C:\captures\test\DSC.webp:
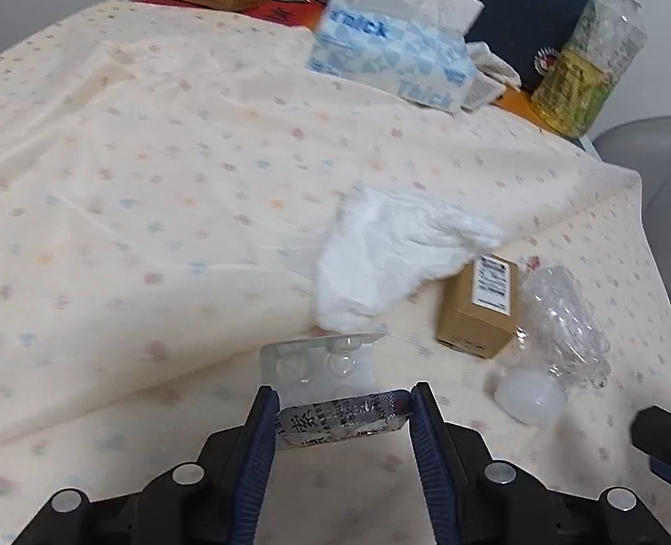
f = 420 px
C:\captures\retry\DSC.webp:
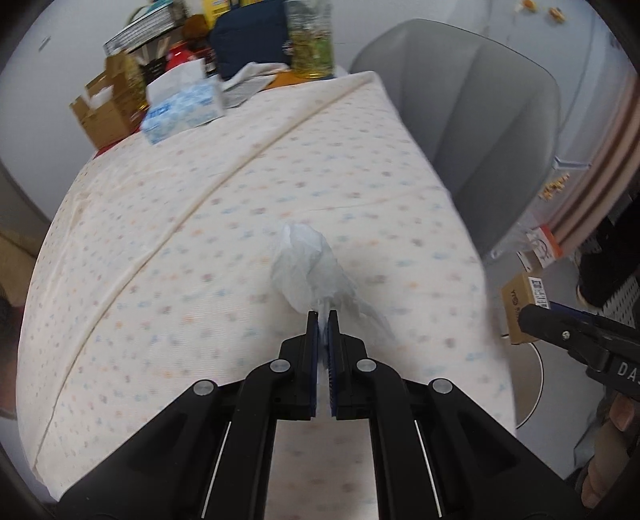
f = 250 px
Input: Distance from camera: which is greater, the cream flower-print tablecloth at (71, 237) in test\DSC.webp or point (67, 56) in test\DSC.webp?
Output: point (67, 56) in test\DSC.webp
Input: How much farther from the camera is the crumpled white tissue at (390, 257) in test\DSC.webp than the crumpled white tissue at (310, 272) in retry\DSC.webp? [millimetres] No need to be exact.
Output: 59
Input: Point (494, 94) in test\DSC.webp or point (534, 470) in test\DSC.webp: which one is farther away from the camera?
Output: point (494, 94) in test\DSC.webp
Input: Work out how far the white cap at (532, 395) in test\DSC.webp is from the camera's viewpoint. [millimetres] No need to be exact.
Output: 162
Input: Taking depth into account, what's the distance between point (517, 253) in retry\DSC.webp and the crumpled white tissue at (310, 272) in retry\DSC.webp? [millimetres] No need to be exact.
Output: 1332
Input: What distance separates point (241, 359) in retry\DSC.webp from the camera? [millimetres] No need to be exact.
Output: 158
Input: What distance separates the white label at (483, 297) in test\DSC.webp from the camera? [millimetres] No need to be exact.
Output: 182
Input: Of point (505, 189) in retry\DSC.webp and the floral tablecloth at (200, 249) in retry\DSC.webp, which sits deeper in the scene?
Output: point (505, 189) in retry\DSC.webp
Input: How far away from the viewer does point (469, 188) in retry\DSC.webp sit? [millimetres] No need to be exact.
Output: 429
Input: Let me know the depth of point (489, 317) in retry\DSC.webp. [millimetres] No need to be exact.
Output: 160
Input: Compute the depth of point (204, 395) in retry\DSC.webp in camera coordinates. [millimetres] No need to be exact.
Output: 61
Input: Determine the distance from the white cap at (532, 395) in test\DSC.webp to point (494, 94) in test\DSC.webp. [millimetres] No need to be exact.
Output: 414
